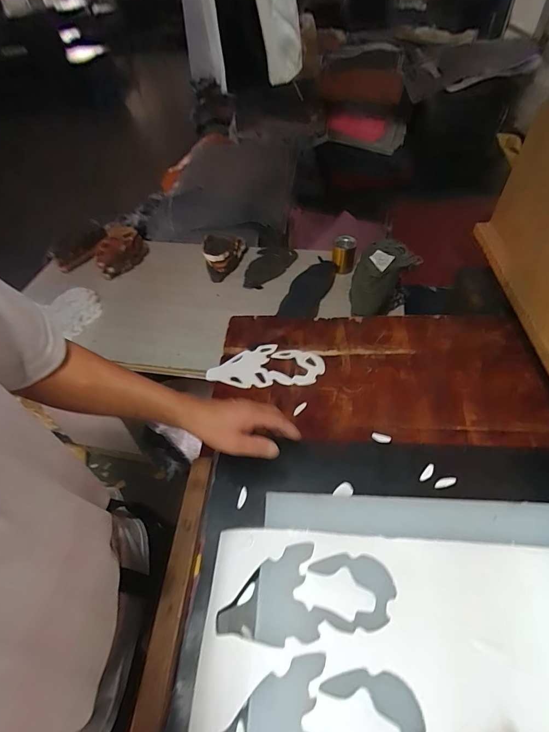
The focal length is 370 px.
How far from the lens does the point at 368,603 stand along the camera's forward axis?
44.7cm

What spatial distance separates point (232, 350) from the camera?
79.3 centimetres

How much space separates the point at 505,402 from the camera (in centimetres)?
65.3

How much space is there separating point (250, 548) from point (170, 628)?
0.131m

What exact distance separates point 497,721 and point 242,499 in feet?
1.216

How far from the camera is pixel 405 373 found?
27.95 inches

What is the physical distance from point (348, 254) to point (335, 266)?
0.052m

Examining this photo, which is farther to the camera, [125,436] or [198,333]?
[125,436]

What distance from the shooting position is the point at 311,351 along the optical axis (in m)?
0.771

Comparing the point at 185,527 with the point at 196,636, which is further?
the point at 185,527

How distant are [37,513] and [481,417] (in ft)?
2.104

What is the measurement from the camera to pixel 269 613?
1.474 feet

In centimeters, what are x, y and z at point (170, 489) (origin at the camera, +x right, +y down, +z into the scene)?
(-42.0, 49.8, 149.2)

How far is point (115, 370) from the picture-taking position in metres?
0.471

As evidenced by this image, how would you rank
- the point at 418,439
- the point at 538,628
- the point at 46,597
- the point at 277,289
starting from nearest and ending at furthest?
1. the point at 46,597
2. the point at 538,628
3. the point at 418,439
4. the point at 277,289

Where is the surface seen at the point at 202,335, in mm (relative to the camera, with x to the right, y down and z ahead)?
(-200, -85, 1025)

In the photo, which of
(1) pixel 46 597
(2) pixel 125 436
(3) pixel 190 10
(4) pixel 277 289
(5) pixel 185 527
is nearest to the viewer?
(1) pixel 46 597

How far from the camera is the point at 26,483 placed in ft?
0.936

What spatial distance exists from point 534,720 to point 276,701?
25.4cm

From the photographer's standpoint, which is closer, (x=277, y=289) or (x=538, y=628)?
(x=538, y=628)

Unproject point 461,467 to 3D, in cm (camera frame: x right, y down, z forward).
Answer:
(29.3, 15.9, 58.0)

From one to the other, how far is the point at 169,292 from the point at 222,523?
807 mm

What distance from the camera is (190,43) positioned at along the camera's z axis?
33.14 inches
